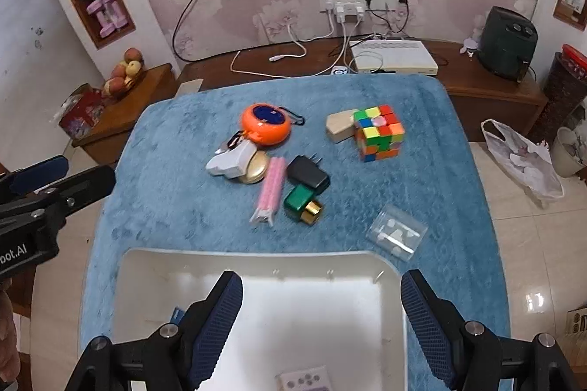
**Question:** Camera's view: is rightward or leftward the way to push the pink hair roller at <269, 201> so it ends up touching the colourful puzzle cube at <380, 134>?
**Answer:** rightward

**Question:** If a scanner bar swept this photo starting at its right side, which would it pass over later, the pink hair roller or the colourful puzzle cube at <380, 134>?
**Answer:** the pink hair roller

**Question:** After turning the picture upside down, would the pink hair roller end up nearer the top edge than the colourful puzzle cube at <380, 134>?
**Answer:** yes

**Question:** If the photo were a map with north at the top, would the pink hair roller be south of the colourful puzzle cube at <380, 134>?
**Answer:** yes

